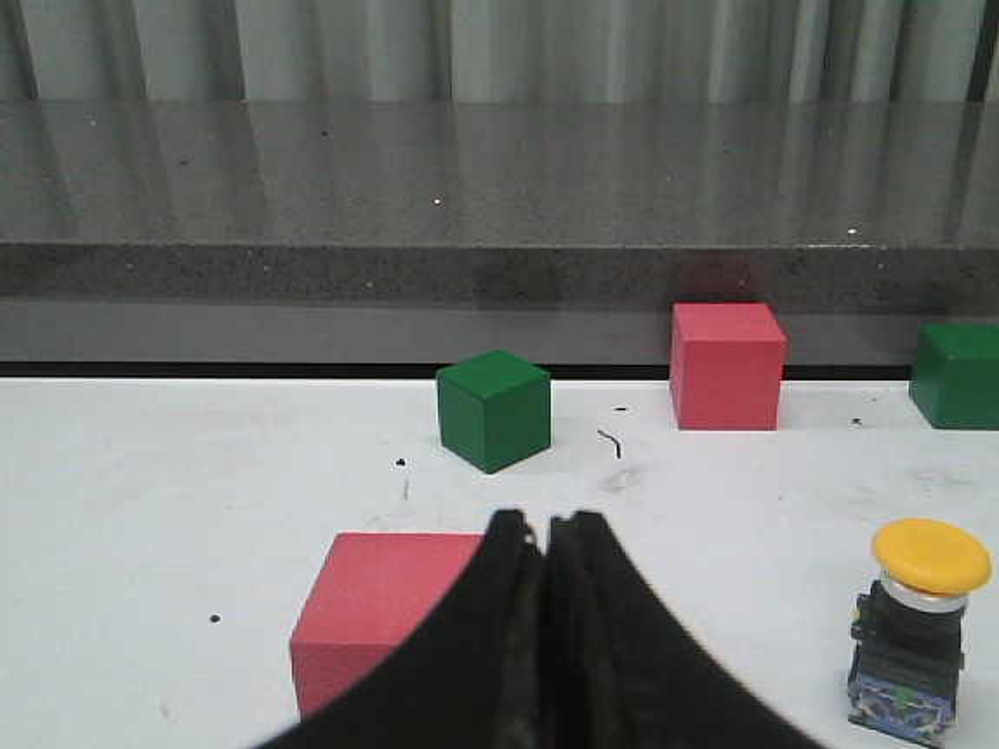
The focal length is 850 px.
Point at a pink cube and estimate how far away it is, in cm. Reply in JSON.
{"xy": [727, 346], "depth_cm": 49.4}
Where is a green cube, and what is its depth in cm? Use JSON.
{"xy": [492, 398], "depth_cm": 46.0}
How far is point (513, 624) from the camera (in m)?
0.089
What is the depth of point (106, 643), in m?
0.361
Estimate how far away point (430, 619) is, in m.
0.089
